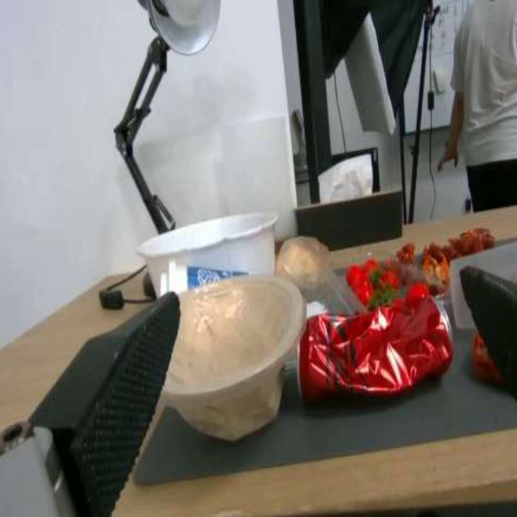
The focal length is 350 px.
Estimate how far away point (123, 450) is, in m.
0.081
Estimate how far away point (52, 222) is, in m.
0.863
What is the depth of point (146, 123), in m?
0.821
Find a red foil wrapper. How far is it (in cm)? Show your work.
Location: (380, 352)
Opposite edges: (297, 366), (450, 337)
Apparent span = √((450 - 297)² + (366 - 337)²) = 156 px
True span ≈ 12.8 cm
Depth = focal length · true span / apparent span = 350 · 12.8 / 156 = 28.7 cm
